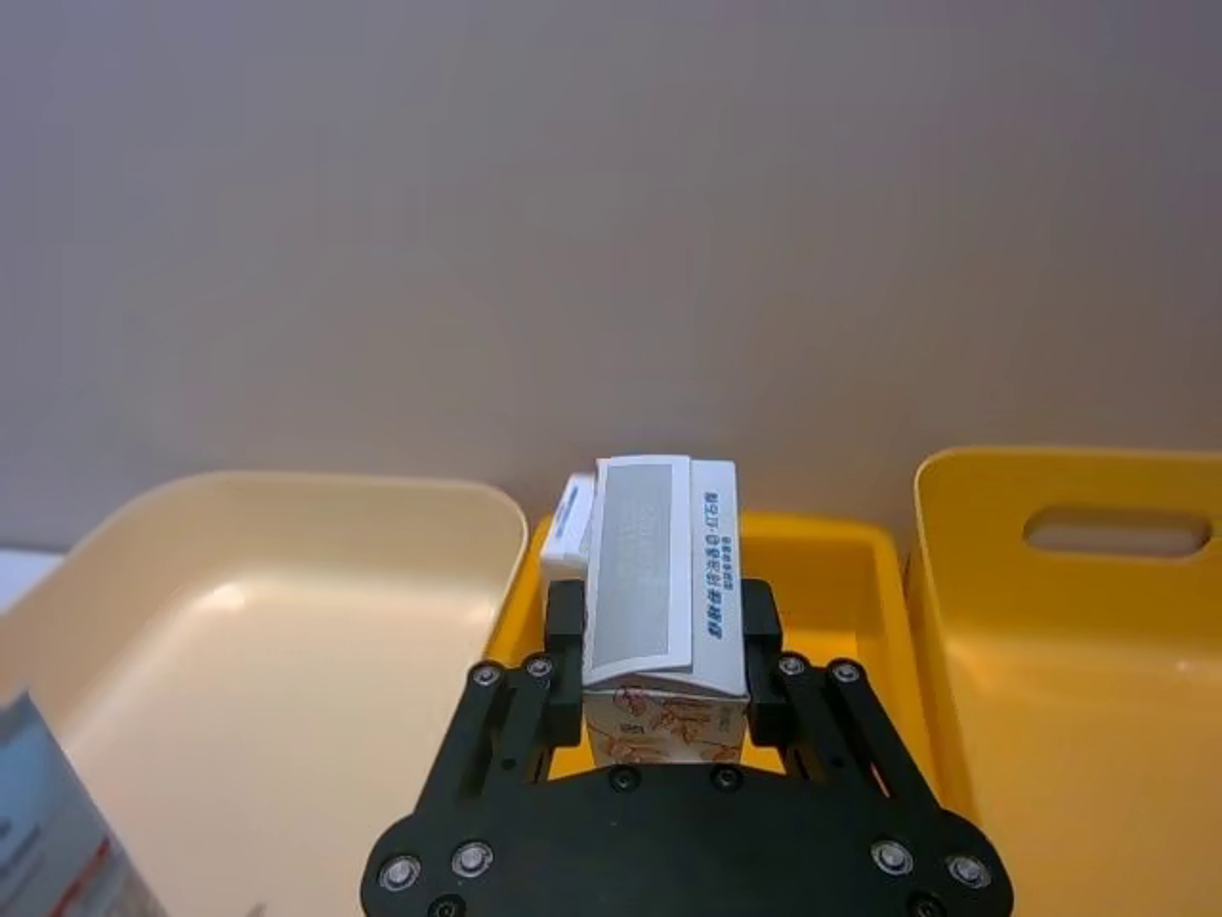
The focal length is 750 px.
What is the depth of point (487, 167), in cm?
31.7
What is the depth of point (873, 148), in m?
0.284
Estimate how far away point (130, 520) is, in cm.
42.9
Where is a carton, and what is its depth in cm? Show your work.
Position in the image: (663, 679)
Endpoints: (587, 610), (740, 608)
Span in pixels = √((740 - 587)² + (610 - 608)²) = 153 px
Physical span ≈ 3.2 cm
Depth = focal length × physical span / span in pixels = 750 × 3.2 / 153 = 15.7 cm
